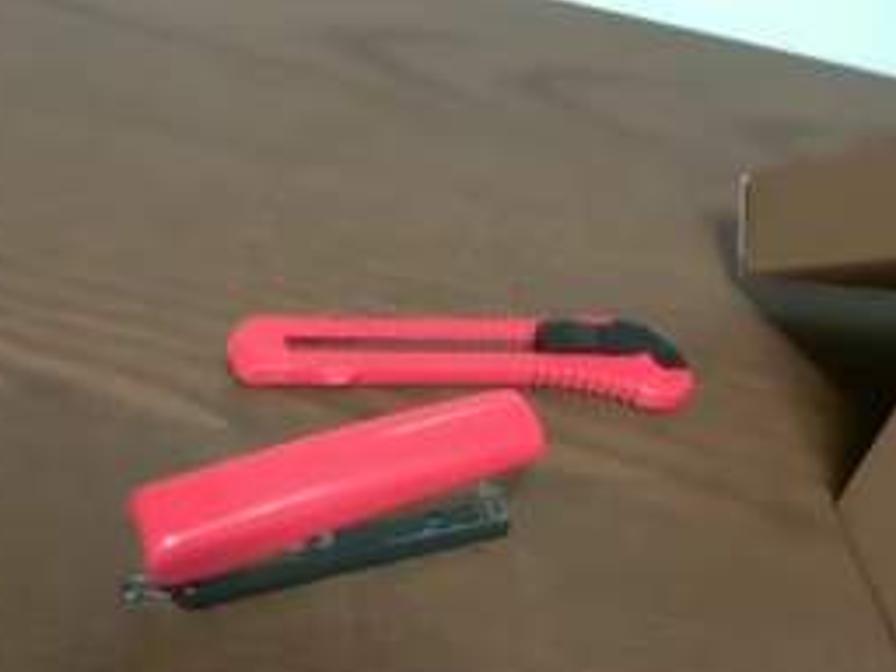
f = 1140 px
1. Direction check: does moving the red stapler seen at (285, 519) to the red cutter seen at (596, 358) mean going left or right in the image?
right
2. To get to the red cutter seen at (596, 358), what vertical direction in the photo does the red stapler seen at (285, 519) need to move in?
up
